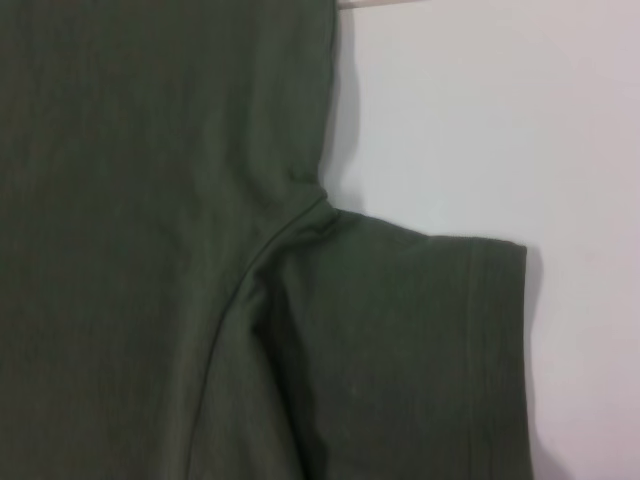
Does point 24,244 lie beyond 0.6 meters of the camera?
no
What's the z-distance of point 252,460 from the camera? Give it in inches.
8.4 inches
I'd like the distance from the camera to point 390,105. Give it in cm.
27.4 centimeters
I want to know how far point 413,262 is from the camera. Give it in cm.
24.0 centimeters
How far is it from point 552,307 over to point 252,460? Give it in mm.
121 millimeters
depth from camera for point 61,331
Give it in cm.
24.9 centimeters
